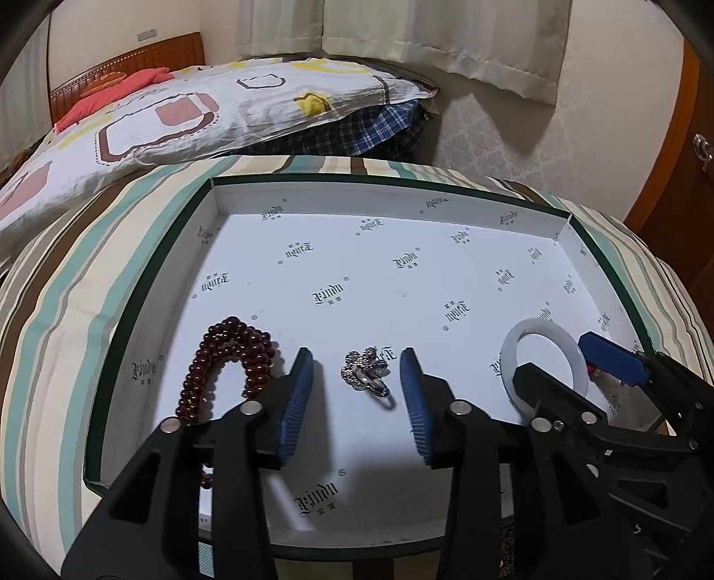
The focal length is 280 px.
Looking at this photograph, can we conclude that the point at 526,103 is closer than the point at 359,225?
No

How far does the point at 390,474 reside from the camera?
9.9 cm

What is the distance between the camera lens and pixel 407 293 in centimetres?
16.6

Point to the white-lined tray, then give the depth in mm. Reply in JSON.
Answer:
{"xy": [379, 201], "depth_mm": 203}

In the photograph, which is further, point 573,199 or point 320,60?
point 320,60

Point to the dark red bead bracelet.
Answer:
[226, 364]

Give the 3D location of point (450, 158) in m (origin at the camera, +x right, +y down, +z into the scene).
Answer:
(0.318, -0.448, 0.839)

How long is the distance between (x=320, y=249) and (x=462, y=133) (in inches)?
32.52

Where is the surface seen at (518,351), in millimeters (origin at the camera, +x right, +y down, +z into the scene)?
(98, 39, 144)

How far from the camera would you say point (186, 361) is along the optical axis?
0.121 metres

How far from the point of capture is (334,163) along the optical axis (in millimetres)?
309

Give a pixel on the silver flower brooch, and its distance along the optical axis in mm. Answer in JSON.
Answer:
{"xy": [367, 374], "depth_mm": 128}

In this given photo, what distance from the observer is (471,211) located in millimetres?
210

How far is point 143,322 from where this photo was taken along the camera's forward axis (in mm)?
108

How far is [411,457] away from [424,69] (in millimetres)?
995

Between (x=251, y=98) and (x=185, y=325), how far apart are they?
21.57 inches

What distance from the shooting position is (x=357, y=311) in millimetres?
154

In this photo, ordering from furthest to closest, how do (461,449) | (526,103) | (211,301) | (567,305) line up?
1. (526,103)
2. (567,305)
3. (211,301)
4. (461,449)

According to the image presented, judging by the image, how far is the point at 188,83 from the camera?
1.913 ft

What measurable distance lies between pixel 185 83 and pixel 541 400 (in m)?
1.102
